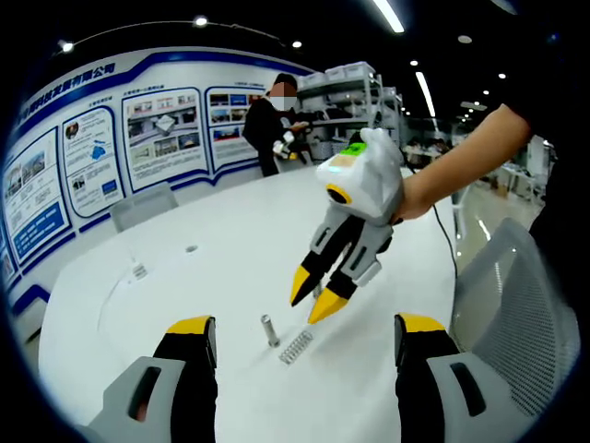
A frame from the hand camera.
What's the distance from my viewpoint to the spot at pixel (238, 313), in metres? 0.286 metres
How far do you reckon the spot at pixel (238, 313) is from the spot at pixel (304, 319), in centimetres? 10.9 centimetres
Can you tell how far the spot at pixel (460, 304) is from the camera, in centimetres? 24.6 centimetres
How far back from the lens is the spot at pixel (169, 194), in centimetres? 98.6 centimetres
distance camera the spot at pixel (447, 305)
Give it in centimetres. 23.8 centimetres
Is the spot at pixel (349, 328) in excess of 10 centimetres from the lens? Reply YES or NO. YES
